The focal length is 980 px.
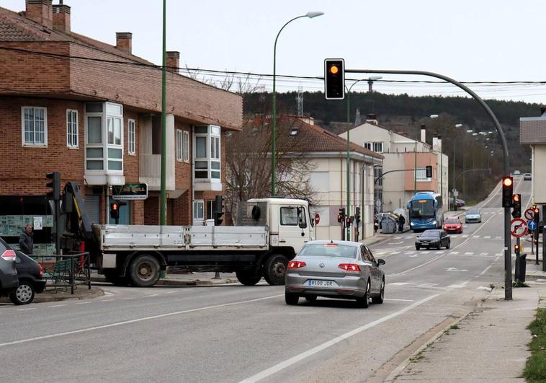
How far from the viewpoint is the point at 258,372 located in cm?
1112

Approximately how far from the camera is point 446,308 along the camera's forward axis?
2302 cm

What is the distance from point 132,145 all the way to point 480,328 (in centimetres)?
2711

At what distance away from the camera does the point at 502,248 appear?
232 ft

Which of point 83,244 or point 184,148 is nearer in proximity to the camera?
point 83,244

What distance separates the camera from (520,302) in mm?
24141

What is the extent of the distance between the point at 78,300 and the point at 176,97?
21396 millimetres

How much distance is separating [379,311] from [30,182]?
1857cm

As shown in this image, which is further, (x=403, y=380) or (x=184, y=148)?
(x=184, y=148)

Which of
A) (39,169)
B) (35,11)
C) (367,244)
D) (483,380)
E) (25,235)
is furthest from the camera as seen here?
(367,244)

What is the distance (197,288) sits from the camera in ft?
99.2

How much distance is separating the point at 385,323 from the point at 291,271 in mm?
3472

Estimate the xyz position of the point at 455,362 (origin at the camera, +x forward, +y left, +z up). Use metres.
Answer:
(11.66, -2.17, -2.02)

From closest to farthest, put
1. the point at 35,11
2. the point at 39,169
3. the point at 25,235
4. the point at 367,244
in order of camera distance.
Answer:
1. the point at 25,235
2. the point at 39,169
3. the point at 35,11
4. the point at 367,244

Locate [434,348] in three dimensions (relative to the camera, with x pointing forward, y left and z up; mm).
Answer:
(13250, -2180, -2117)

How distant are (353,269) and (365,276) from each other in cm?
40

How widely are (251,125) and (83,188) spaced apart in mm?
31708

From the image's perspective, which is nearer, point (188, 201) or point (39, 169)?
point (39, 169)

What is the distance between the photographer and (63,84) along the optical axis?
3391 cm

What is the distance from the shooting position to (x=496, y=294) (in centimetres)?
2908

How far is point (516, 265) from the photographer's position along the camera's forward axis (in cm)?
3481

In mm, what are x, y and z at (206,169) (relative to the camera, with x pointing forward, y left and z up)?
(48625, 3297, 1069)

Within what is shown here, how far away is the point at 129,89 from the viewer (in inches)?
1540
